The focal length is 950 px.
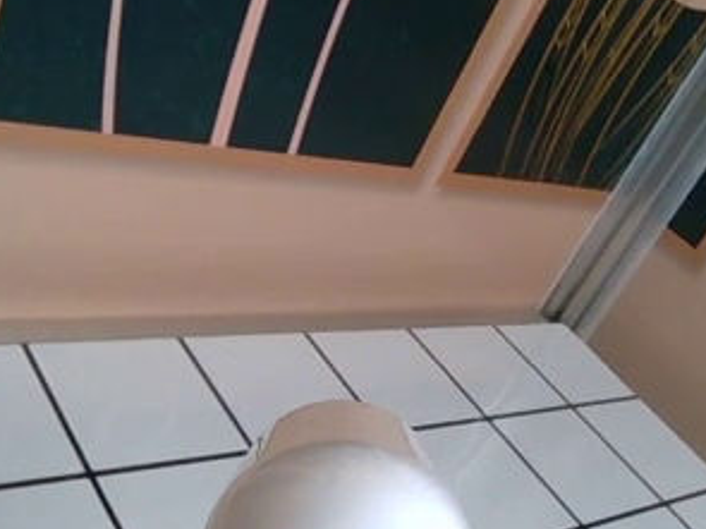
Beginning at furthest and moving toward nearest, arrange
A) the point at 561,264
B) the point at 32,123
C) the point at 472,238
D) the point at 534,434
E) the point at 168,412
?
the point at 561,264 > the point at 472,238 > the point at 534,434 > the point at 168,412 > the point at 32,123

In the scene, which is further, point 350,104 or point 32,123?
point 350,104

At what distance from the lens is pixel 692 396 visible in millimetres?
813

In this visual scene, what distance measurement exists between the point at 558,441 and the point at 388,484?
0.63 meters

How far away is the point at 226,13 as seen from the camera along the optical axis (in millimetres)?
508

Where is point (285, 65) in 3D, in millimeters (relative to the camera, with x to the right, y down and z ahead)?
(-39, -113, 551)

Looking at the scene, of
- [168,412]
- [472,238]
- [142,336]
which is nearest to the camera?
[168,412]

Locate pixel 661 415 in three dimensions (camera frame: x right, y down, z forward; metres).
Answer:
(0.272, 0.133, 0.832)

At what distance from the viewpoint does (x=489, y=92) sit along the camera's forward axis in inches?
26.20

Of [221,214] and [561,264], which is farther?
[561,264]

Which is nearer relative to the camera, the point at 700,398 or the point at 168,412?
the point at 168,412

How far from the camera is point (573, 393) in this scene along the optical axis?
74.1 cm

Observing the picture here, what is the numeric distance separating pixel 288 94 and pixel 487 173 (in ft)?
0.70

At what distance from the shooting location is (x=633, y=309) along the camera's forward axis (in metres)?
0.86

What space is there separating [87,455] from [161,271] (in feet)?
0.53

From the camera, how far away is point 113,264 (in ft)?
1.86

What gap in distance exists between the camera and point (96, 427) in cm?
48.2

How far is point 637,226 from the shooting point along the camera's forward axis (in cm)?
84.2

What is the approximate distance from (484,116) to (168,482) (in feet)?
1.15

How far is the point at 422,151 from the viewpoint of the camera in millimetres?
664

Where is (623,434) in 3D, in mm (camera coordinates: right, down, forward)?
(206, 130, 719)

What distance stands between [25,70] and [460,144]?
0.32m

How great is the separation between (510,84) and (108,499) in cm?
40.0
